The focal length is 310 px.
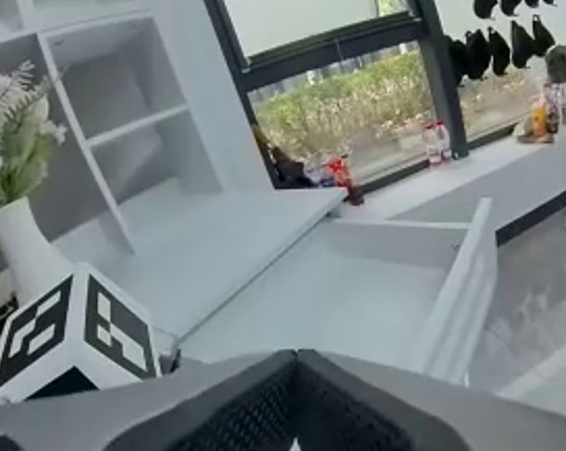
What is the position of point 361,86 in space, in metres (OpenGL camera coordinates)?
(0.361, 0.644, -1.342)

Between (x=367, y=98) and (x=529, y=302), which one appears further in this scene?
(x=367, y=98)

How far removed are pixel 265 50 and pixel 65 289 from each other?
4.080ft

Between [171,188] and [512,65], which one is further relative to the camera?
[512,65]

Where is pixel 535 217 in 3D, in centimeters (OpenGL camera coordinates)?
(123.8, 1.8, -128.7)

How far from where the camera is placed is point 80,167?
0.604 meters

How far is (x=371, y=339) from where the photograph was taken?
1.338 ft

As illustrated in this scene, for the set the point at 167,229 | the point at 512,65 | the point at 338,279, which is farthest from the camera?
the point at 512,65

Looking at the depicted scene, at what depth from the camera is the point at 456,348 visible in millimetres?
298

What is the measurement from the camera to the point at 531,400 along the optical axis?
2.465ft

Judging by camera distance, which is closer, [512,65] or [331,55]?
[331,55]

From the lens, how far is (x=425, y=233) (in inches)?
18.06

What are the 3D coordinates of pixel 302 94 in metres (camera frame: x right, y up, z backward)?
(0.086, 0.584, -1.325)

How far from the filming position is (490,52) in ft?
4.208

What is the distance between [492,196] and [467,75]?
63.9 cm

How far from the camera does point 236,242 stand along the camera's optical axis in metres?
0.529

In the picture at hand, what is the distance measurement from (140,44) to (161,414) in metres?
0.904

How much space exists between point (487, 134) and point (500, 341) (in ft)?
3.461

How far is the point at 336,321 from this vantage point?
0.468m

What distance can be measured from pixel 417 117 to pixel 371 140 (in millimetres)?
271

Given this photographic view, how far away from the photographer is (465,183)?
116.3 cm

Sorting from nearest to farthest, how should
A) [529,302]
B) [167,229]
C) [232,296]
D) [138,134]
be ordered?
[232,296] < [167,229] < [138,134] < [529,302]

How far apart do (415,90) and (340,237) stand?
3.843ft
